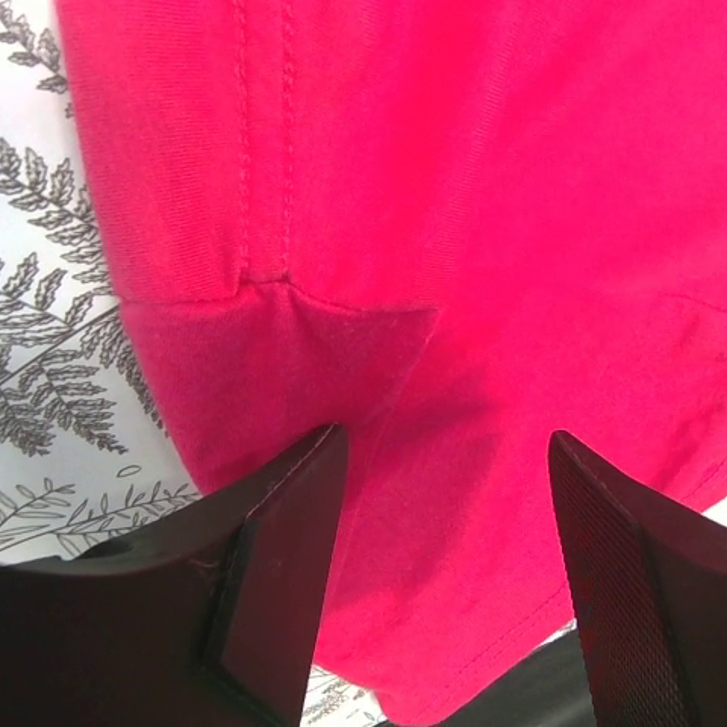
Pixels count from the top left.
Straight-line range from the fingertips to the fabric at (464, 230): 5.2 cm.
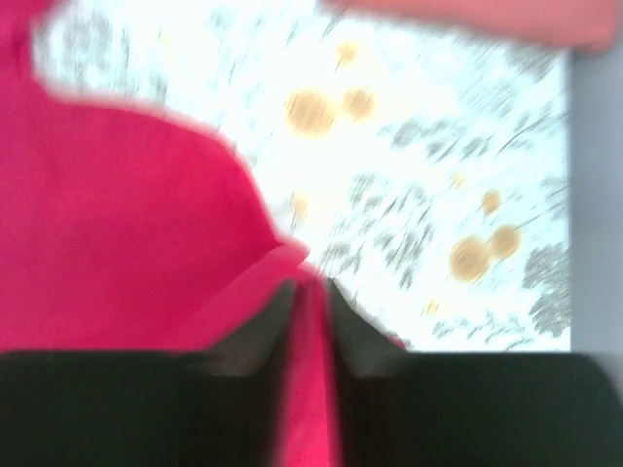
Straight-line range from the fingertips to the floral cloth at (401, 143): 19.4 cm.
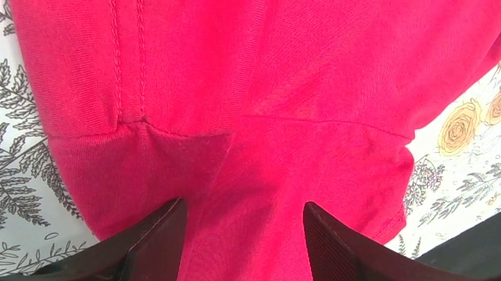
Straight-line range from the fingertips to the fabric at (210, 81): 5.6 cm.
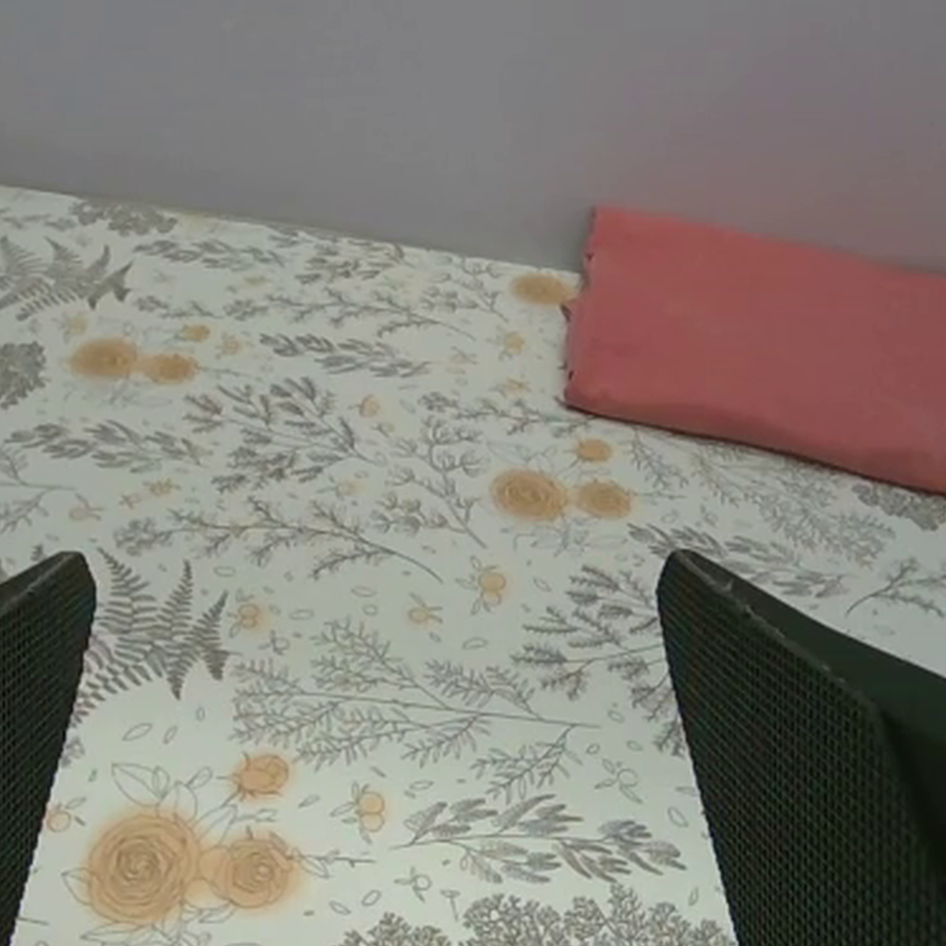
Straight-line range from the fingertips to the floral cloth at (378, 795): 27.2 cm.
